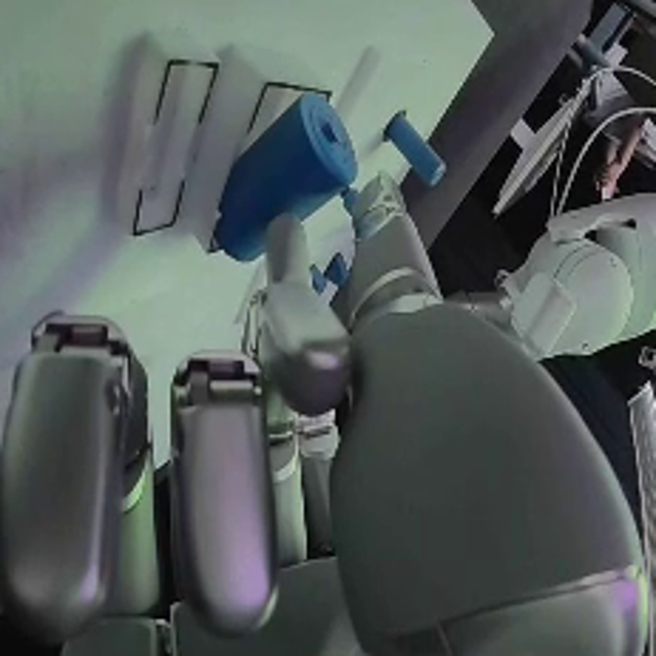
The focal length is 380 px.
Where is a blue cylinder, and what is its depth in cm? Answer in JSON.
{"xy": [305, 160], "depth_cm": 11.7}
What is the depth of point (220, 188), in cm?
13.1
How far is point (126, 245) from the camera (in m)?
0.129
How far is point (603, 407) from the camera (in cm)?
228.8
